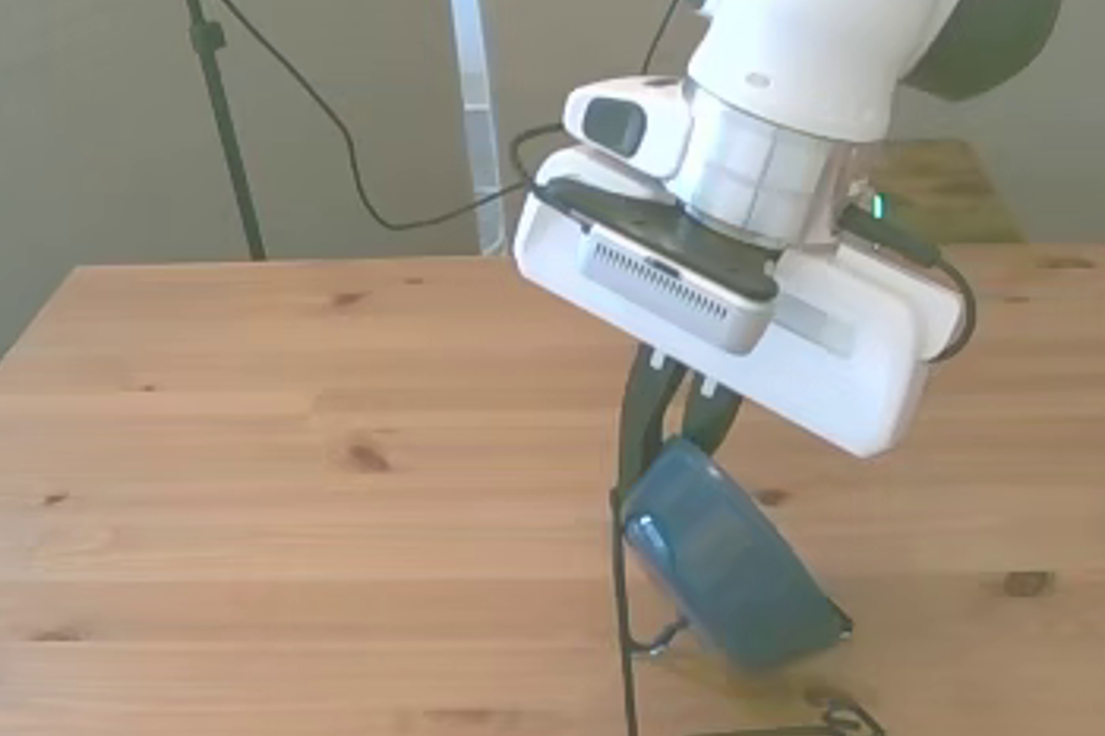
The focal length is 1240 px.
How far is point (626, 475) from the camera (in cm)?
60.2
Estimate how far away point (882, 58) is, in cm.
47.8
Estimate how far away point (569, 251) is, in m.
0.575
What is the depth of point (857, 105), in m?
0.486
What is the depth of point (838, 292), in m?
0.514
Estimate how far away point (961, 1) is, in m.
0.546
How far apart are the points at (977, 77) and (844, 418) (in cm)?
17.3
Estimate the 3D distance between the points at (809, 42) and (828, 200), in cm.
6.6
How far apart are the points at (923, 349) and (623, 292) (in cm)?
13.8
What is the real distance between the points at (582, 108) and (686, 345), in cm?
11.4
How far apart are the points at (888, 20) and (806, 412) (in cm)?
16.8
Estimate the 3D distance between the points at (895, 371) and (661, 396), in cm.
11.8
